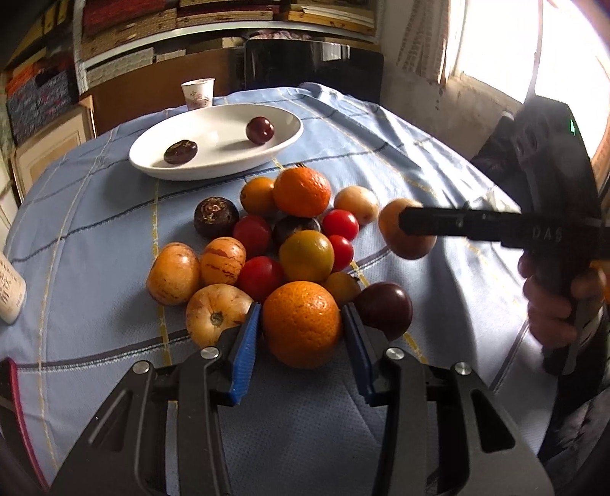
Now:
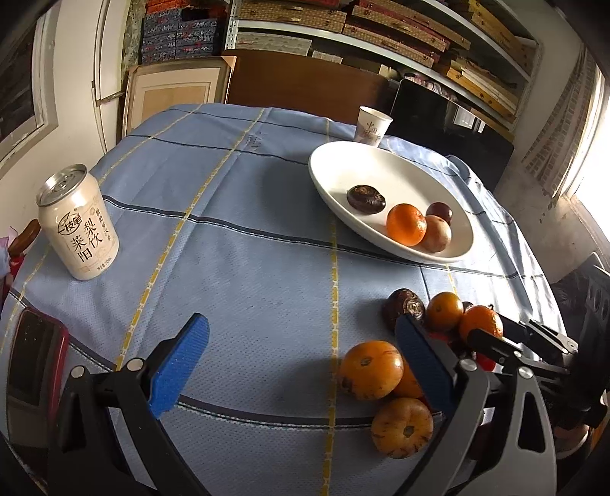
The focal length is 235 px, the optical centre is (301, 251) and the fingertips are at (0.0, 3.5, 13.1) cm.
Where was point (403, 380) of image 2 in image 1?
[200, 269]
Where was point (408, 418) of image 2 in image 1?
[207, 304]
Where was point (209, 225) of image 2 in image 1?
[72, 236]
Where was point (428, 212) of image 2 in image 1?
[246, 131]
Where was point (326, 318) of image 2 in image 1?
[149, 254]
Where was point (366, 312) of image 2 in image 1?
[182, 234]
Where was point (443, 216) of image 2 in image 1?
[258, 127]
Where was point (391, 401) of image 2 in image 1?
[194, 294]
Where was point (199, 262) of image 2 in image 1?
[69, 263]
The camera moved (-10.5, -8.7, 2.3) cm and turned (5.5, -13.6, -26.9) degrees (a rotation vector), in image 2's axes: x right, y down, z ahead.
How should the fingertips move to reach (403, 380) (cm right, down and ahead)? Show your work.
Match in image 1: (200, 269)
Lens distortion: too large to triangulate
Depth by eye ~ 13.4 cm
Right of the camera ~ 7.0 cm
Down from the camera ~ 8.9 cm
From the fingertips = (right, down, depth) - fingertips = (7.0, 8.9, 13.4) - (0.0, 3.5, 13.1) = (7.0, 5.4, 0.3) cm
Between the fingers? no
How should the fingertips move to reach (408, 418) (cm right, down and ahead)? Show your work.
Match in image 1: (207, 304)
Lens distortion: too large to triangulate
Depth by eye ~ 11.3 cm
Right of the camera ~ 6.9 cm
Down from the camera ~ 10.9 cm
From the fingertips = (right, down, depth) - fingertips = (6.9, 10.9, 11.3) - (0.0, 3.5, 13.1) = (6.9, 7.4, -1.8) cm
Between the fingers? no
